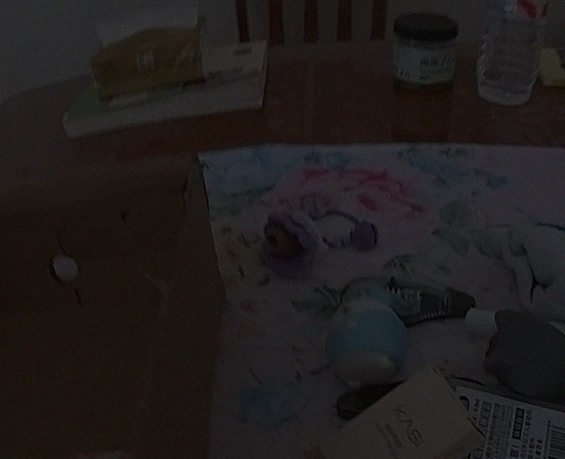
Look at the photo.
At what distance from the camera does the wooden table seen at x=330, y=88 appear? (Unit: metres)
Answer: Approx. 0.636 meters.
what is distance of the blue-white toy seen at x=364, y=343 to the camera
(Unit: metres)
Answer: Approx. 0.283 meters.
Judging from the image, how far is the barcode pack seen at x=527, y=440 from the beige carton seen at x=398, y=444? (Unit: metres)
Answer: Approx. 0.072 meters.
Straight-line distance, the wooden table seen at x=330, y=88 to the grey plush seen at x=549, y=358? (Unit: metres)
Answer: Approx. 0.448 meters.
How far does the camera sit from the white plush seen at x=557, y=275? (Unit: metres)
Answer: Approx. 0.304 meters.
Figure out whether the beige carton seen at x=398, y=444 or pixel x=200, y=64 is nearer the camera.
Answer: The beige carton seen at x=398, y=444.
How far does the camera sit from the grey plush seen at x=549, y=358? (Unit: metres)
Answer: Approx. 0.261 meters.
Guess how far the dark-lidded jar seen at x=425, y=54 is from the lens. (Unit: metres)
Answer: Approx. 0.578 meters.
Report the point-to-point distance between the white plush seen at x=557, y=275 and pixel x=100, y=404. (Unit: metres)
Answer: Approx. 0.288 meters.
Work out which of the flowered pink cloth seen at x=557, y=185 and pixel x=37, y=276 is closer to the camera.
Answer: Pixel x=37, y=276.
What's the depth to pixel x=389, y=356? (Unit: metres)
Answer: Approx. 0.283 meters.
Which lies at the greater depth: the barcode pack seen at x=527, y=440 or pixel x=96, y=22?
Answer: Pixel x=96, y=22.
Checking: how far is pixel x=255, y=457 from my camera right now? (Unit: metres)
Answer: Approx. 0.280 meters.
